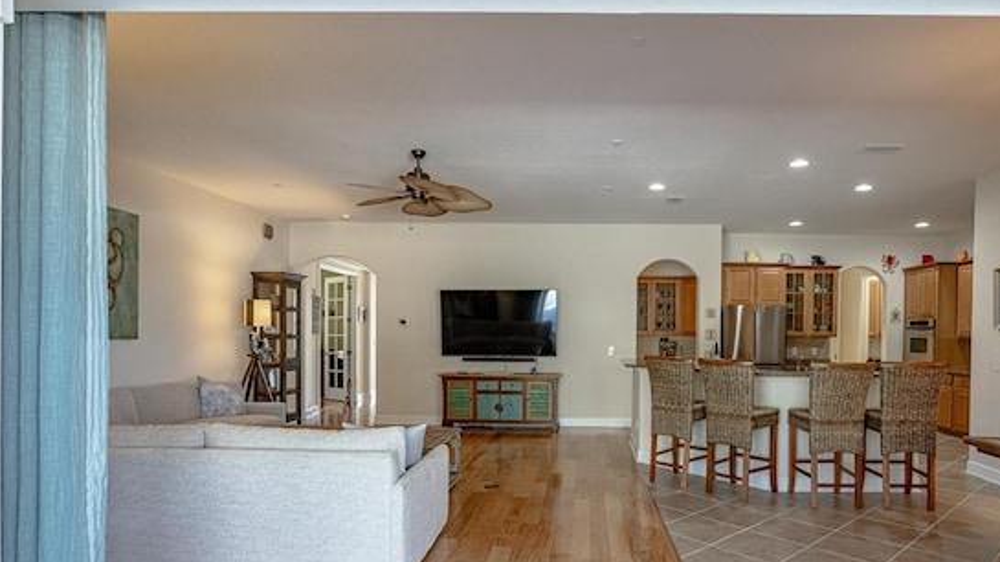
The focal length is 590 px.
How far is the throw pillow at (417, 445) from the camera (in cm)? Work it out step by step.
Edge pixels: (413, 424), (413, 465)
True size ≈ 23.0 cm
Apparent size = 465 - 424 = 41 px
Distance = focal length × true size / apparent size = 590 × 23.0 / 41 = 331.0 cm
